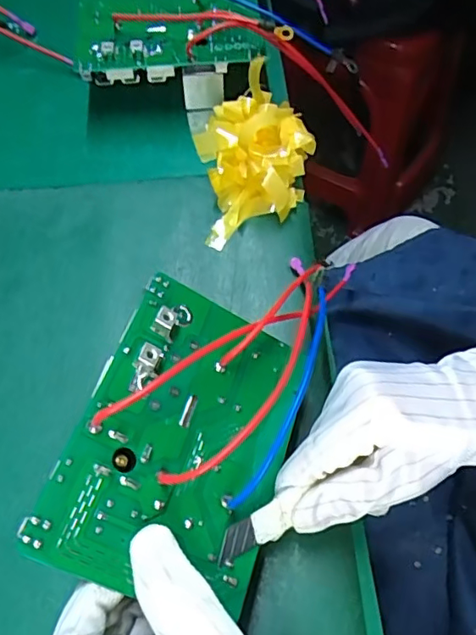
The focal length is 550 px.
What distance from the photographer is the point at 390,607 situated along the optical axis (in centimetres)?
41.7

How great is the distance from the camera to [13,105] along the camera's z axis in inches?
20.00

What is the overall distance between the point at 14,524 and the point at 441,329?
0.365 m

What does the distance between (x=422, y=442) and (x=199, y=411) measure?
11.7 cm

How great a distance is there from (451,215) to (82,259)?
1169 millimetres

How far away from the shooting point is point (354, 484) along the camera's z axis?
0.922ft

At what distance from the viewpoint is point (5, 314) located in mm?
401

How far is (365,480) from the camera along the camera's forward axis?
0.918 feet

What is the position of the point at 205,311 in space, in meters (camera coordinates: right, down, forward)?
(-0.019, -0.003, 0.323)

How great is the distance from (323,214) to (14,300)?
0.993 metres

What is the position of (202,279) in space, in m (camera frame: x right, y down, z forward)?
(-0.027, -0.029, 0.419)

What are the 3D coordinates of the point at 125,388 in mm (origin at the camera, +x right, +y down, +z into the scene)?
(-57, 36, 282)

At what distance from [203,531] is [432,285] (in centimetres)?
39.0

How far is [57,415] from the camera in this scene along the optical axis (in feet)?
1.198

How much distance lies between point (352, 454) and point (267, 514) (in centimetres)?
5.3

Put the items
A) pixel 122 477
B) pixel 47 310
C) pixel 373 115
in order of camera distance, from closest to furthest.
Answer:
pixel 122 477 < pixel 47 310 < pixel 373 115

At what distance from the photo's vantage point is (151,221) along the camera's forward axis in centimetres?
44.7

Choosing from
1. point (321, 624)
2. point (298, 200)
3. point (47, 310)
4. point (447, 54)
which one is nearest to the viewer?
point (321, 624)

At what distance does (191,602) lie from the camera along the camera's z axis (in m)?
0.239

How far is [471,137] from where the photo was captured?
138.1 centimetres

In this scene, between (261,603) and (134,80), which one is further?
(134,80)

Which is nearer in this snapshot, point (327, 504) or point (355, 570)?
point (327, 504)
